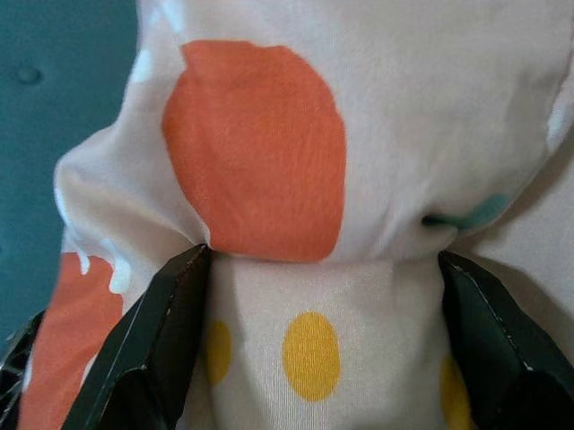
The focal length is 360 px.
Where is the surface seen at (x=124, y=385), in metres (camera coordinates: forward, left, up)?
(0.066, 0.030, -0.032)

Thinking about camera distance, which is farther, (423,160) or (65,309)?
(65,309)

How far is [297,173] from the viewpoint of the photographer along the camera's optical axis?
7.6 centimetres

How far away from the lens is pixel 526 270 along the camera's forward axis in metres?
0.098

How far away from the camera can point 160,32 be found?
0.291ft

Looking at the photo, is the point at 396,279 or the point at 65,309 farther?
the point at 65,309

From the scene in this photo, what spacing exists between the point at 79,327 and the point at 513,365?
0.387ft

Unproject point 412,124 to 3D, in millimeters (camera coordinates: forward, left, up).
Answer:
(70, -24, 17)

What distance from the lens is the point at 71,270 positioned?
4.78 inches

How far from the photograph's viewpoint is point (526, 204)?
0.303ft

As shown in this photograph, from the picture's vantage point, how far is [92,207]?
10.4 centimetres

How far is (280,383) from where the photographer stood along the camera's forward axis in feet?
0.263

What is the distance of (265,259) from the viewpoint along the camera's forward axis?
0.092 meters

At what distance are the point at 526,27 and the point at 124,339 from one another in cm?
10.1

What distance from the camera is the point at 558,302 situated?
0.315 feet

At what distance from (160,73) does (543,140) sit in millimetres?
90

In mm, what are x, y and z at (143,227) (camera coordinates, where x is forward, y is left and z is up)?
(102, 41, -5)

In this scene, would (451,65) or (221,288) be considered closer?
(451,65)

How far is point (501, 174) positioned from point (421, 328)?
3.8cm

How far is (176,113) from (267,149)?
0.029 m

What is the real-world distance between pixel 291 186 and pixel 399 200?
22 mm
